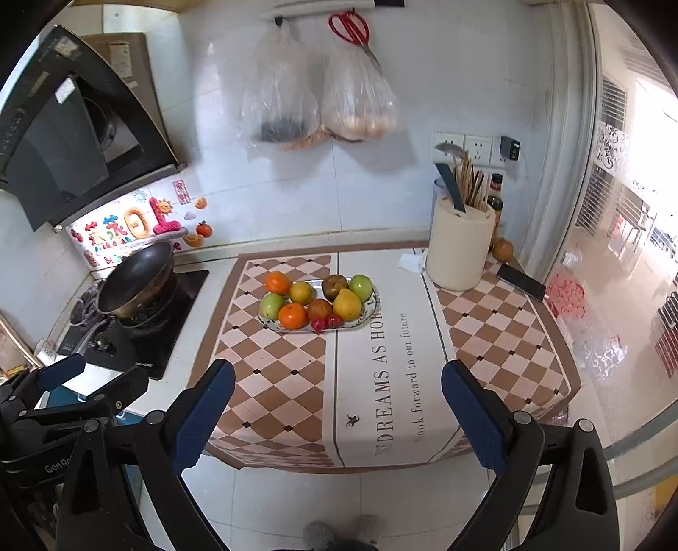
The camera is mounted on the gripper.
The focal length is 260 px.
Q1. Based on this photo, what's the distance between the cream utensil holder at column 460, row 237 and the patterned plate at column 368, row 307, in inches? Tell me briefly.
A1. Straight line: 10 inches.

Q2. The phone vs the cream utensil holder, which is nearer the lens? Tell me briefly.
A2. The cream utensil holder is in front.

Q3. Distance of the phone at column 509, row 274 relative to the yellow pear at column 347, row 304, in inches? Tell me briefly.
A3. It's about 19 inches.

